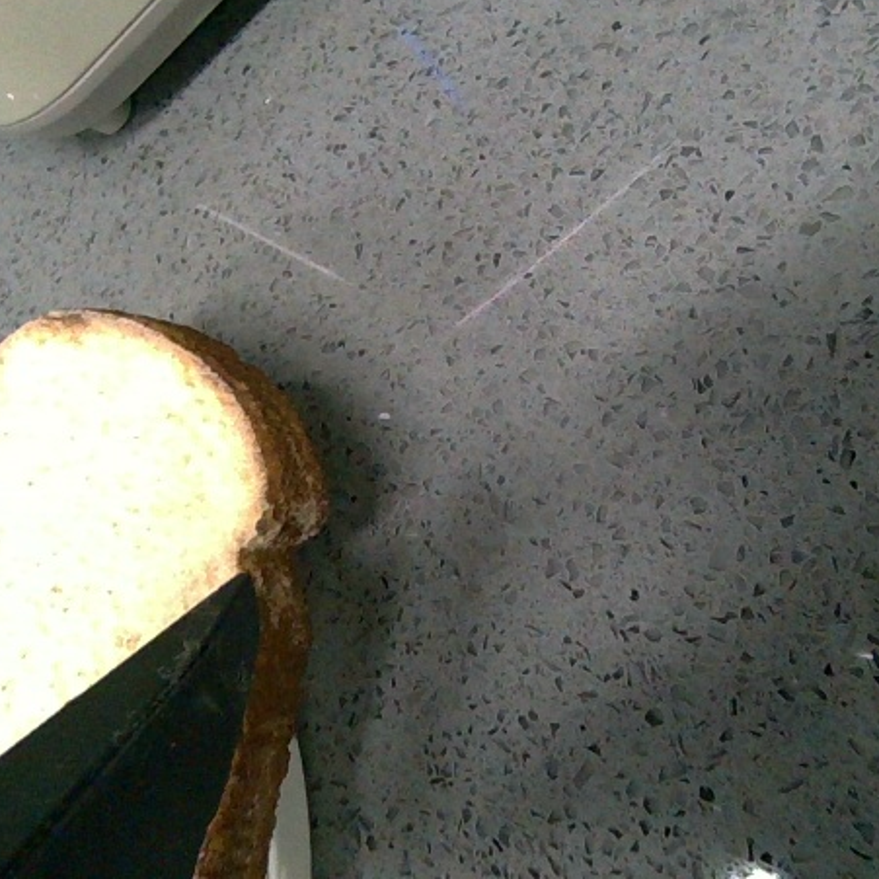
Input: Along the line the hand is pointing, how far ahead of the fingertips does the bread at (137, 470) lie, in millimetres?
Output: About 40 millimetres.
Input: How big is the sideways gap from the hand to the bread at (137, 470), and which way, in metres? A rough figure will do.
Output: Left: 0.07 metres.
